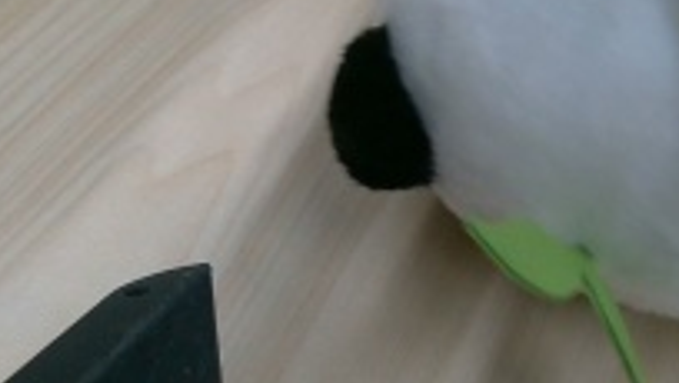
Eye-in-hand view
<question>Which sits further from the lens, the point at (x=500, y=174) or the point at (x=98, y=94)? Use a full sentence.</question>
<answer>Out of the point at (x=98, y=94) and the point at (x=500, y=174), the one further from the camera is the point at (x=98, y=94).</answer>
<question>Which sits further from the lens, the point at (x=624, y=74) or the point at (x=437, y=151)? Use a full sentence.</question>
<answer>Out of the point at (x=437, y=151) and the point at (x=624, y=74), the one further from the camera is the point at (x=437, y=151).</answer>
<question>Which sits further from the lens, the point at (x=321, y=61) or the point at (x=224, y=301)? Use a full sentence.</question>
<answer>Out of the point at (x=224, y=301) and the point at (x=321, y=61), the one further from the camera is the point at (x=321, y=61).</answer>
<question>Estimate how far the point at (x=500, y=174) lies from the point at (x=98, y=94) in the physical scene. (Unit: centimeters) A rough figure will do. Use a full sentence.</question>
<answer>Measured in 3D, the distance from the point at (x=98, y=94) to the point at (x=500, y=174) is 14 cm.</answer>
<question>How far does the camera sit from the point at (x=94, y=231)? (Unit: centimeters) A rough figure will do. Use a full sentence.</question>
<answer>As far as I can tell, the point at (x=94, y=231) is 21 cm from the camera.</answer>
